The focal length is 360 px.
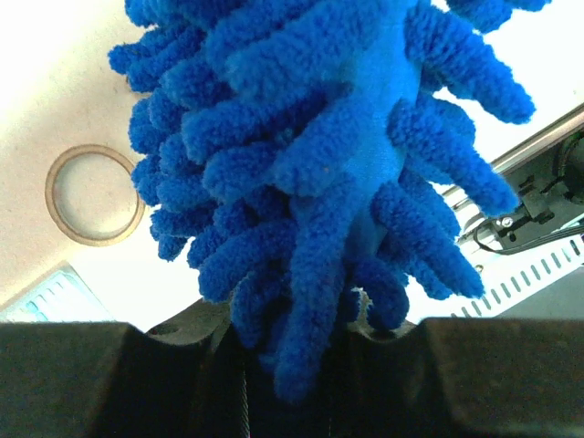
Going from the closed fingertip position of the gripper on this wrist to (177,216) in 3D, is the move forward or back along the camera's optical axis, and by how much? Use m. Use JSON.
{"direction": "back", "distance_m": 0.056}

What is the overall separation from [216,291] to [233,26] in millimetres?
54

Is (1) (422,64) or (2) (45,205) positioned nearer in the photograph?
(1) (422,64)

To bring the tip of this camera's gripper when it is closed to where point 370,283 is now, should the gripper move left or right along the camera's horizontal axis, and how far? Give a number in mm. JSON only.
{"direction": "right", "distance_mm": 19}

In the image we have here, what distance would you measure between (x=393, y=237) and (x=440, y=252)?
0.44 inches

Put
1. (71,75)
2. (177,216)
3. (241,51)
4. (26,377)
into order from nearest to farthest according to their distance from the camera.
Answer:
(26,377) < (241,51) < (177,216) < (71,75)

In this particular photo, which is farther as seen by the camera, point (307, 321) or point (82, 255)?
point (82, 255)

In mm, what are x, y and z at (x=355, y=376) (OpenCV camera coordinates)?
(12, 29, 66)

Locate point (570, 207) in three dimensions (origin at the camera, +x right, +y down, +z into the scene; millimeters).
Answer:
(256, -10, 326)

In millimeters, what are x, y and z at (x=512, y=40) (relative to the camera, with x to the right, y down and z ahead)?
(194, -157, 312)

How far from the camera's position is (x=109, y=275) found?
1.122 feet

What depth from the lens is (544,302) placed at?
34.9cm

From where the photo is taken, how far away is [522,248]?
331mm

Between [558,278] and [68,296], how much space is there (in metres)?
0.47

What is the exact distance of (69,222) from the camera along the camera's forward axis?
0.33 meters

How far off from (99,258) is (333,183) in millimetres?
332

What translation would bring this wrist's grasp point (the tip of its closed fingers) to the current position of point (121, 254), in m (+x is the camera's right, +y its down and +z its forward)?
(-0.160, 0.016, 0.190)

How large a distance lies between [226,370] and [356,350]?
2.5cm

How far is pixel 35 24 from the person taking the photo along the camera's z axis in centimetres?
30.8

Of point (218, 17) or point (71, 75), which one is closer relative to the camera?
point (218, 17)

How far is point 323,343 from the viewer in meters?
0.08

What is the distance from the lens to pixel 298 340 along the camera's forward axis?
0.07 m

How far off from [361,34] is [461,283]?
55 millimetres

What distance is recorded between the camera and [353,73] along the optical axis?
6.9 cm

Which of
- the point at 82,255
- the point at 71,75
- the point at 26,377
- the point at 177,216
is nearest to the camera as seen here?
the point at 26,377

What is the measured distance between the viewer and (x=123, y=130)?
1.055 ft

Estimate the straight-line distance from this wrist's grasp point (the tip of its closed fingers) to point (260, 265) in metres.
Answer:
0.07
